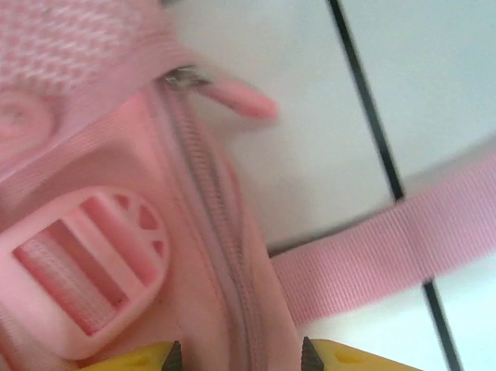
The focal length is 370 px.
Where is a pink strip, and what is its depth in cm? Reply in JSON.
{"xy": [444, 227], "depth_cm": 11.5}
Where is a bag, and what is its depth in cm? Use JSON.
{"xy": [98, 233], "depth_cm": 9.2}
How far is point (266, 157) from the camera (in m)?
0.126
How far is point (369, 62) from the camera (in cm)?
12.0
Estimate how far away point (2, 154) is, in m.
0.095
